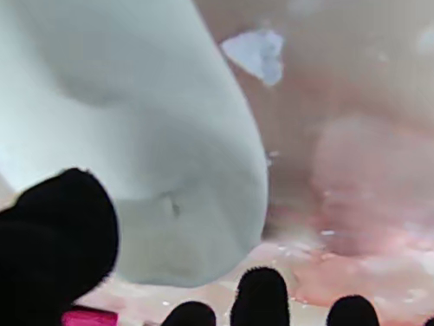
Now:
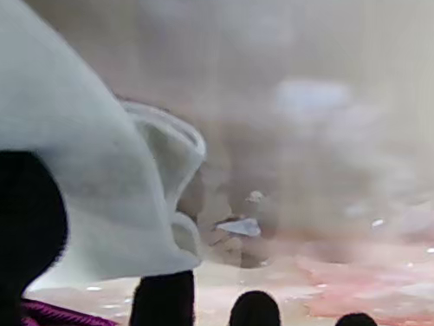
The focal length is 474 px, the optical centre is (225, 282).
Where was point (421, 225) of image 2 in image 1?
out of view
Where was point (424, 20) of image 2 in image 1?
out of view
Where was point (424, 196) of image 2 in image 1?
out of view
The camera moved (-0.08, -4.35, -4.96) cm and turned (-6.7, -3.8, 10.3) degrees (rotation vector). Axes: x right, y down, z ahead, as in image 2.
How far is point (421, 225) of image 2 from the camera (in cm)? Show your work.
Match in image 1: out of view, so can't triangulate
Depth ≈ 13.7 cm
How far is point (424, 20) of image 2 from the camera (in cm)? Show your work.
Match in image 1: out of view, so can't triangulate
Depth ≈ 6.7 cm
